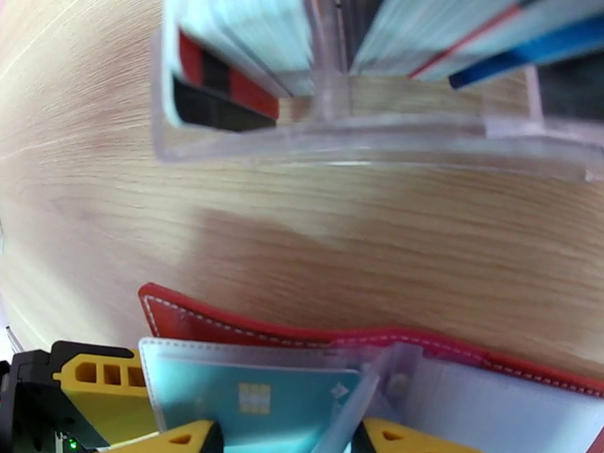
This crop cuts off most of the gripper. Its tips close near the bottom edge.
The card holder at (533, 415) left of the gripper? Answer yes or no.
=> no
